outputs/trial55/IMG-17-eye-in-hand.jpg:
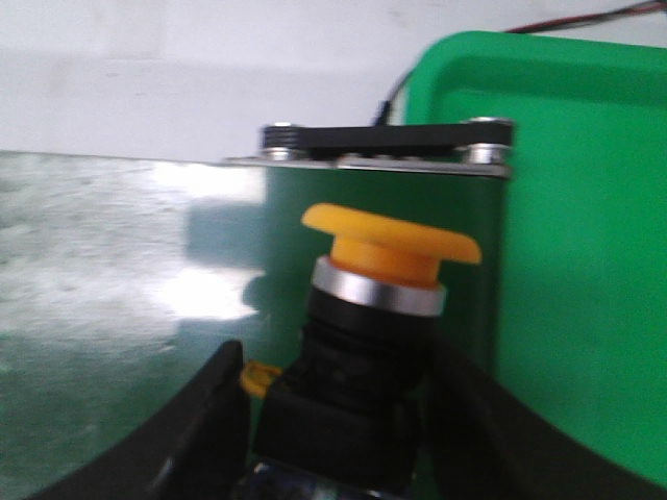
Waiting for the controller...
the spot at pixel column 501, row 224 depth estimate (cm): 23
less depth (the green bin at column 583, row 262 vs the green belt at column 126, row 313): green belt
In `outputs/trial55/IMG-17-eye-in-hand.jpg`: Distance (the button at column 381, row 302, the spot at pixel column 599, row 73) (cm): 26
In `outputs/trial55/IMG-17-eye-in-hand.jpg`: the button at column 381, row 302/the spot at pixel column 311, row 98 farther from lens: spot at pixel column 311, row 98
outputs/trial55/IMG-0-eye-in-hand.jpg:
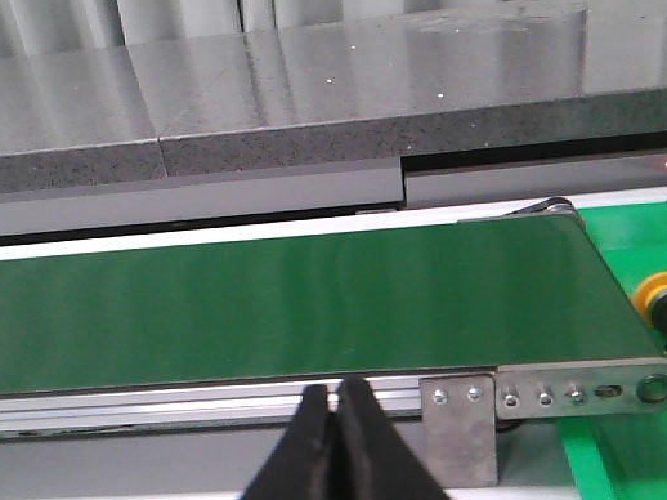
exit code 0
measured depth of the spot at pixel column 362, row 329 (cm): 32
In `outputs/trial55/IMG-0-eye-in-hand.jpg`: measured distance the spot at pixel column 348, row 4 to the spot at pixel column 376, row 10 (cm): 5
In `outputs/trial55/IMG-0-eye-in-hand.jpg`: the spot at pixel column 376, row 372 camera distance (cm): 29
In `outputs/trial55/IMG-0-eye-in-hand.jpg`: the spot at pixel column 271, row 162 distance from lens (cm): 59
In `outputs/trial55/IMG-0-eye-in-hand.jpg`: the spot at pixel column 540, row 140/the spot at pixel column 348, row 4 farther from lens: spot at pixel column 348, row 4
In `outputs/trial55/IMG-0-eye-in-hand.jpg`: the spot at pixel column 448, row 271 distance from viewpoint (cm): 36
